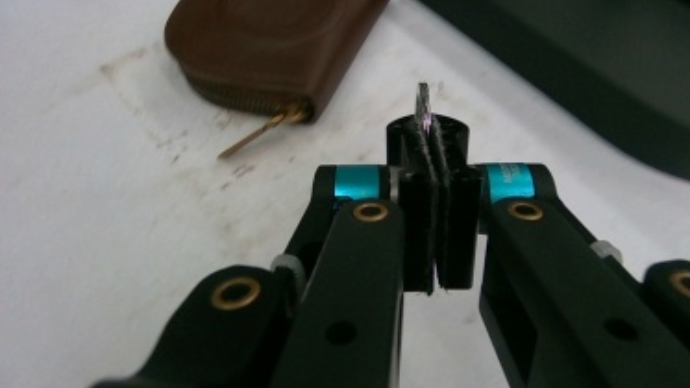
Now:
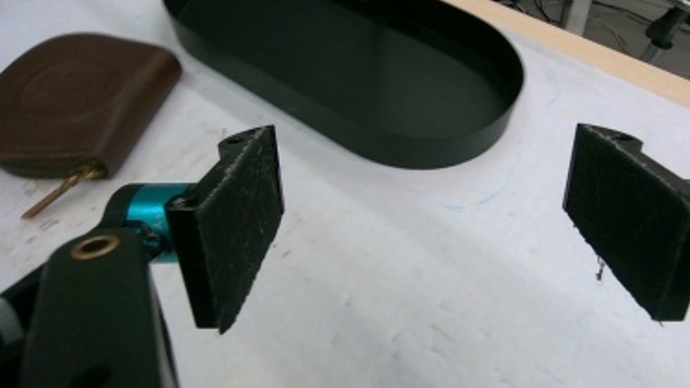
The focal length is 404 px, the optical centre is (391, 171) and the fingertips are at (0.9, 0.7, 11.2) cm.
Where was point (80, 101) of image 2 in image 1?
[289, 21]
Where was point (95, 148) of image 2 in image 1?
[307, 85]
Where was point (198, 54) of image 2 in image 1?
out of view
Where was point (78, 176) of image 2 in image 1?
[283, 117]
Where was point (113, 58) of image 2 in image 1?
out of view
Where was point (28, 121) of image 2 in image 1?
[234, 37]
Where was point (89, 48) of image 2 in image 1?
out of view
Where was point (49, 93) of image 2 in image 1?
[255, 5]
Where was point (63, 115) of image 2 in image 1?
[271, 36]
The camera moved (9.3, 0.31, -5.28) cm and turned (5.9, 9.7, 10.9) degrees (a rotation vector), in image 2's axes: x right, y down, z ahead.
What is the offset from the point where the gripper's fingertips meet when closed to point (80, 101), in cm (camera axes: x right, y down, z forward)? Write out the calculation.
In image 1: (289, 21)
Lens distortion: small
Corrected for the turn = (289, 21) rotated by (-5.9, -9.7, -10.9) degrees = (193, 88)
Shift in x = 193 − 80 = 113 px
Pixels from centre = 193 − 391 = -198 px
Depth = (focal length × move right − pixels from centre × move ahead) / shift = (404 × 9.3 − (-198) × (-5.28)) / 113 = (3757.2 − 1045.44) / 113 = 2711.76 / 113 = 24.0 cm
Right of the camera ≈ -18.7 cm
Down from the camera ≈ -4.2 cm
From the fingertips = (right, down, depth) − fingertips = (-18.7, -4.2, 24.0) − (0.9, 0.7, 11.2) = (-19.6, -4.9, 12.8) cm
Is that point where the fingertips would close? no
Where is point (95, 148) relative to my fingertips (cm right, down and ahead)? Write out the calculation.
In image 1: (307, 85)
Lens distortion: small
Corrected for the turn = (307, 85) rotated by (-5.9, -9.7, -10.9) degrees = (223, 149)
Shift in x = 223 − 95 = 128 px
Pixels from centre = 223 − 391 = -168 px
Depth = (focal length × move right − pixels from centre × move ahead) / shift = (404 × 9.3 − (-168) × (-5.28)) / 128 = (3757.2 − 887.04) / 128 = 2870.16 / 128 = 22.4 cm
Right of the camera ≈ -16.6 cm
Down from the camera ≈ -1.3 cm
From the fingertips = (right, down, depth) − fingertips = (-16.6, -1.3, 22.4) − (0.9, 0.7, 11.2) = (-17.5, -2.0, 11.2) cm
Is that point where the fingertips would close? no
